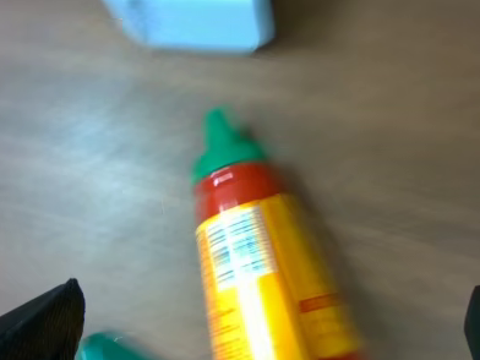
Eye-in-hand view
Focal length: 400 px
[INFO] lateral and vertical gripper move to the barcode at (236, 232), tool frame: left by 18 millimeters, down by 36 millimeters
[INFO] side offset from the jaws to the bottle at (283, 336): right by 3 millimeters
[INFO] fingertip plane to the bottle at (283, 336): 49 millimeters
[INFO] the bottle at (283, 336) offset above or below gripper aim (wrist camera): down by 66 millimeters
